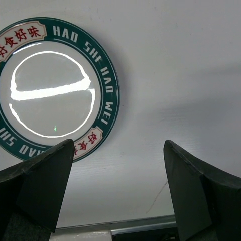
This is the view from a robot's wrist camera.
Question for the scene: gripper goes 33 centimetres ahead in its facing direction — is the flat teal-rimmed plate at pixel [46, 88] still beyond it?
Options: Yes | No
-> No
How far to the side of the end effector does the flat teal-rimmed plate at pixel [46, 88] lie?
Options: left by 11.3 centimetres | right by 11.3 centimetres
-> left by 11.3 centimetres
